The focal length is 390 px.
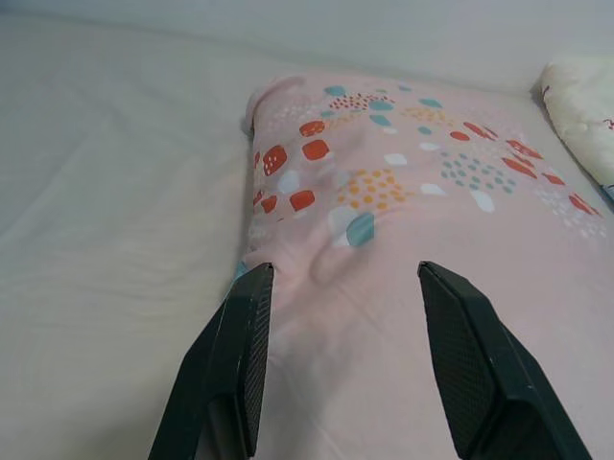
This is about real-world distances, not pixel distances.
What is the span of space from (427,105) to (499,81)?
51.3cm

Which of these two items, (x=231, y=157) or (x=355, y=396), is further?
(x=231, y=157)

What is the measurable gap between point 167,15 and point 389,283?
0.813 m

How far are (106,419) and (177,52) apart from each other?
70.2 cm

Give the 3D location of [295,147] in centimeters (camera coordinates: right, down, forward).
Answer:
(-1.4, -7.8, 40.2)

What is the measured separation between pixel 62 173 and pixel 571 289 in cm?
54.0

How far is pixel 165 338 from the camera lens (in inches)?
13.58

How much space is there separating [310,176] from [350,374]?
0.200 meters

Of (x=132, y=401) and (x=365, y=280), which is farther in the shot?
(x=132, y=401)

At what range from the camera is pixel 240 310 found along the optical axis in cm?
8.3

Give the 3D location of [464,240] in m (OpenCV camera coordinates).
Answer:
(0.105, 0.012, 0.259)

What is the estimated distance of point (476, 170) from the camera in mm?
323

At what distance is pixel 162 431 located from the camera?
61 mm

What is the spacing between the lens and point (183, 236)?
0.433m

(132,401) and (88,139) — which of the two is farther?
(88,139)

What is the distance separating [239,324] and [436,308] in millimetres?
52

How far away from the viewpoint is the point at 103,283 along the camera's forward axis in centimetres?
37.7

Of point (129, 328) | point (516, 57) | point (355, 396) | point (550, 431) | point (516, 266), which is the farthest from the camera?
point (516, 57)

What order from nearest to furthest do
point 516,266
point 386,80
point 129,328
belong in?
point 516,266, point 129,328, point 386,80

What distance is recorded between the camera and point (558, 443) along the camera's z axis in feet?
0.199

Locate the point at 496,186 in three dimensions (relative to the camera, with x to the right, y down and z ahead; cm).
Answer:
(15.0, -2.8, 30.9)

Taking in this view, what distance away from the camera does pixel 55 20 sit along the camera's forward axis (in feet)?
2.661

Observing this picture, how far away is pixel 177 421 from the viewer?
0.062 meters
